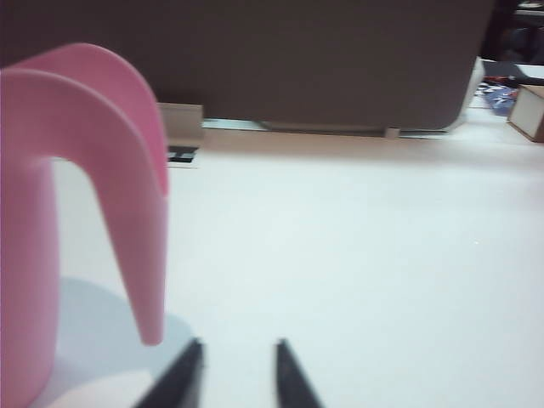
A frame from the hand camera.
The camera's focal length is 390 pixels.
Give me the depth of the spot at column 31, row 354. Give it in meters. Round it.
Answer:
0.22 m.
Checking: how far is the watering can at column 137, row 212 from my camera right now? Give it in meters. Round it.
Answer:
0.18 m.
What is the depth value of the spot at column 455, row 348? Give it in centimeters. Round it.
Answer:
30 cm.
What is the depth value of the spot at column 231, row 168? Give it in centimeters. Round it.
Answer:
55 cm.
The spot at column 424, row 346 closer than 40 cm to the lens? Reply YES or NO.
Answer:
YES.
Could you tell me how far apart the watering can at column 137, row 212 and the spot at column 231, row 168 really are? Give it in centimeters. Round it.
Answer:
37 cm.
